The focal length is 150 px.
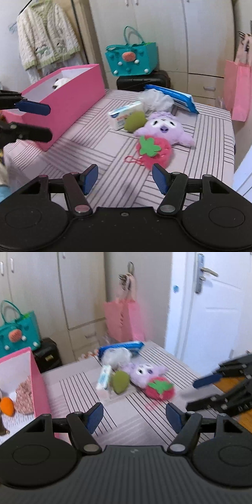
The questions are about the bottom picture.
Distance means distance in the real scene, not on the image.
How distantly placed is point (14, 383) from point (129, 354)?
32.5 centimetres

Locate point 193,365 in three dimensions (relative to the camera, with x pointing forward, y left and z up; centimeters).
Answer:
(95.2, -46.9, 8.7)

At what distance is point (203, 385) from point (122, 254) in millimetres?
927

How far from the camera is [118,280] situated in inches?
33.62

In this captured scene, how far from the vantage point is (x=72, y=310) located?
0.952 meters

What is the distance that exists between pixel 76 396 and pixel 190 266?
710 millimetres

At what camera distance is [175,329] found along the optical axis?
0.687 meters

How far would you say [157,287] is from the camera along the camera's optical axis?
59.7 centimetres

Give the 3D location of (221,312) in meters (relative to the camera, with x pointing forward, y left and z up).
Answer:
(0.768, -0.643, 0.442)

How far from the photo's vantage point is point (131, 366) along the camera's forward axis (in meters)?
0.365

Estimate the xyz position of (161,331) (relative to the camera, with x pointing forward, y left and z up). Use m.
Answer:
(0.701, -0.181, 0.234)

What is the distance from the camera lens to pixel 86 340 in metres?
1.170

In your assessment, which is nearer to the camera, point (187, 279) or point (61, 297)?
point (187, 279)

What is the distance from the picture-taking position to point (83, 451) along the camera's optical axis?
0.060 meters

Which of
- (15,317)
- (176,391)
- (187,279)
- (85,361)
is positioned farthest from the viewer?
(15,317)

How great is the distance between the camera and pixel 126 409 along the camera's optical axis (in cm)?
30.4

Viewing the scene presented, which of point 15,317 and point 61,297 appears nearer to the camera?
point 15,317

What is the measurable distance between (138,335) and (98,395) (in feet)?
1.968

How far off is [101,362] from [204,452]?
1.327 ft

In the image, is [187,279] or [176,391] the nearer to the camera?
[176,391]

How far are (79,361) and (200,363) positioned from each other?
35.49 inches

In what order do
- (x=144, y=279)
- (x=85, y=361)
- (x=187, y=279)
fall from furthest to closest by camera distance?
(x=144, y=279)
(x=187, y=279)
(x=85, y=361)

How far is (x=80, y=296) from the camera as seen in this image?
3.021 feet
